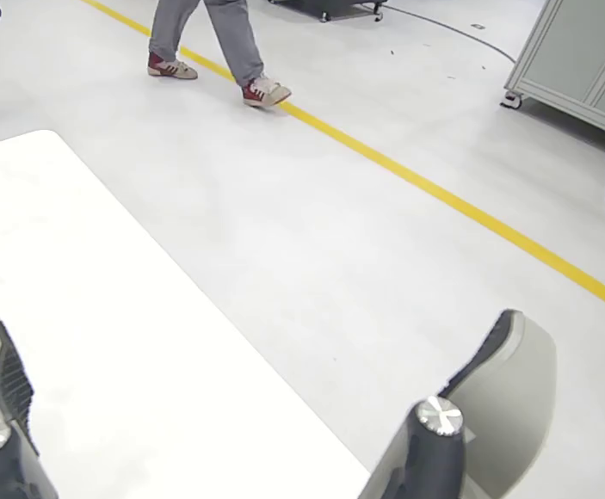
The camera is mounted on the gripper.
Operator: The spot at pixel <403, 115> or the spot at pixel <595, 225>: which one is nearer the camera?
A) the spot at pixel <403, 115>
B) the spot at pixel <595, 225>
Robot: B
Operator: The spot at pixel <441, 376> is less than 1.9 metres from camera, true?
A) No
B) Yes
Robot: B
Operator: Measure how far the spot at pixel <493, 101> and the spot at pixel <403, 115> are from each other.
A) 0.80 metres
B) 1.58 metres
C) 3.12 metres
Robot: A
